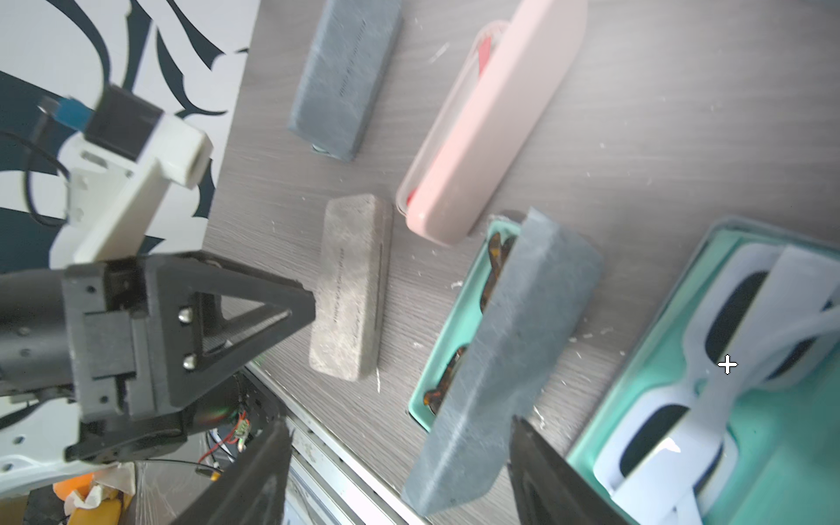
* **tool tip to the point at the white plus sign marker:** 15.2 cm
